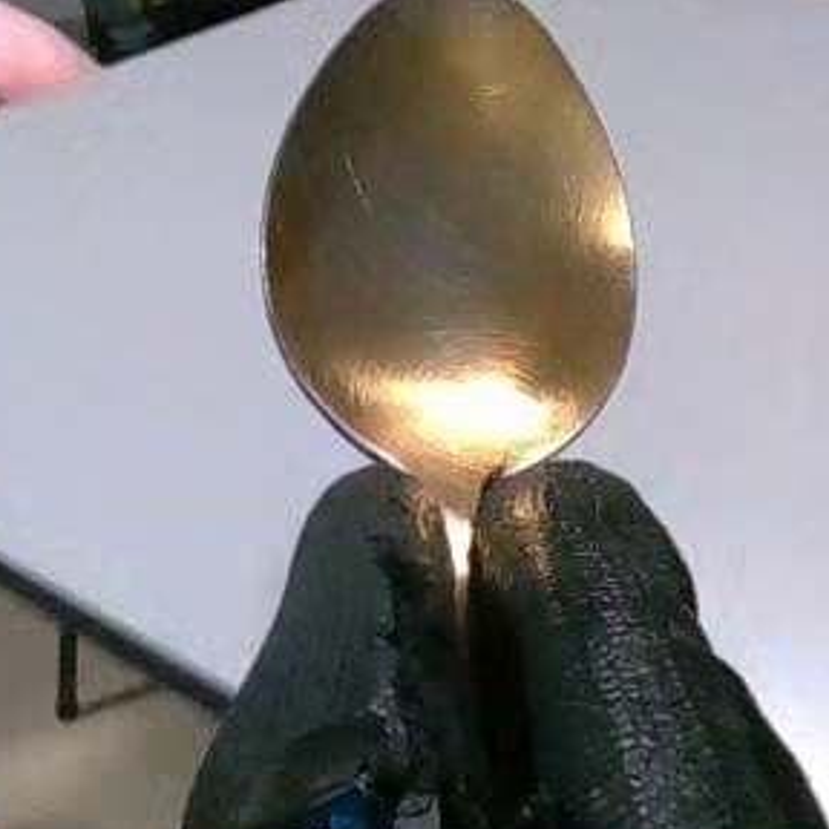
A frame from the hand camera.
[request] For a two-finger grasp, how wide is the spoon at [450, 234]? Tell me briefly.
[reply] 44 mm wide.
